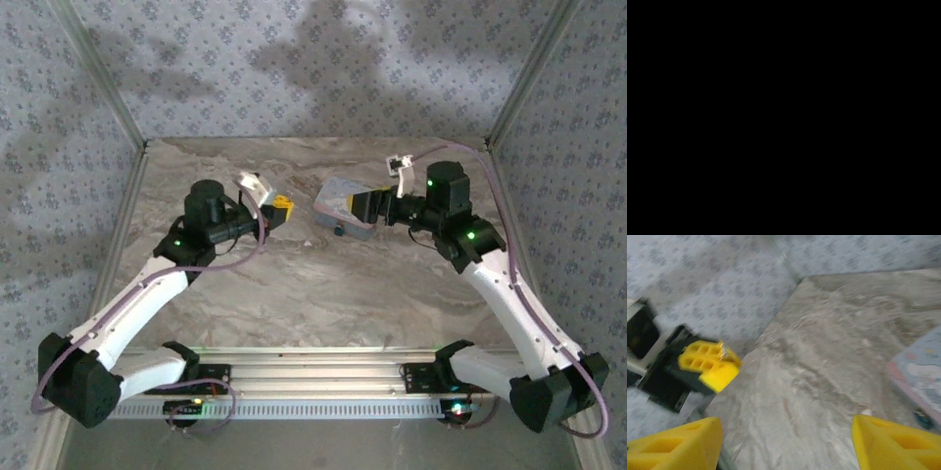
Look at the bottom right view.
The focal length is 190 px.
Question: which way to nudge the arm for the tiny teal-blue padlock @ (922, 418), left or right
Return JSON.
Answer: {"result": "right"}

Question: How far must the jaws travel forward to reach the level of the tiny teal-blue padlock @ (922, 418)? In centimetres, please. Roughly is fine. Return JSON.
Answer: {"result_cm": 16}

